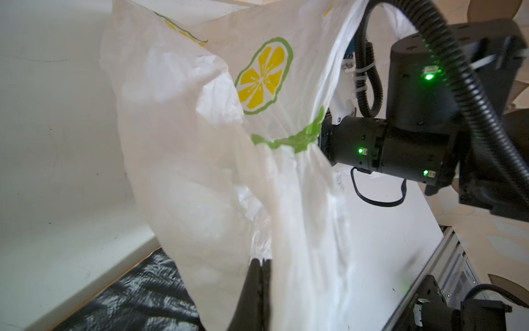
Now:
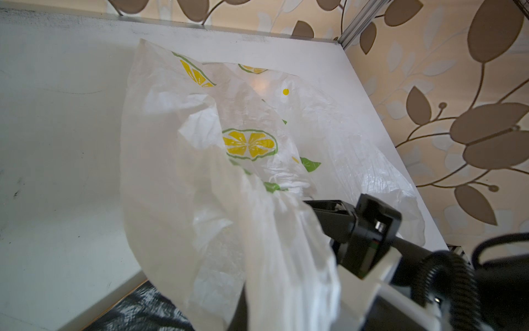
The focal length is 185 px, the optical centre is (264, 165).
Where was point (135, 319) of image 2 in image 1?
[120, 310]
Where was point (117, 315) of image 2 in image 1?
[98, 307]
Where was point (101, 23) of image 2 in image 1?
out of view
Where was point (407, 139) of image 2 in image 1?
hidden
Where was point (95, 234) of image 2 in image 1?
[69, 219]
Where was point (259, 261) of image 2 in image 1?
moved
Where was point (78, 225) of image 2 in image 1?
[48, 210]
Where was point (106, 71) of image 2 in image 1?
[75, 37]
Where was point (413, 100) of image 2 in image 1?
hidden
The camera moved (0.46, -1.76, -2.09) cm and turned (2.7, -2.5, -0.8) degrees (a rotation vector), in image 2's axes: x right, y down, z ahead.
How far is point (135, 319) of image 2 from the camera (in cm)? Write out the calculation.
In image 1: (120, 310)
Lens distortion: small, but non-square pixels can throw off triangulation
Depth ~ 21.2 cm
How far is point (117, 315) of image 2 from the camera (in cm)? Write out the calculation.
In image 1: (98, 307)
Lens distortion: small, but non-square pixels can throw off triangulation
Depth ~ 20.5 cm
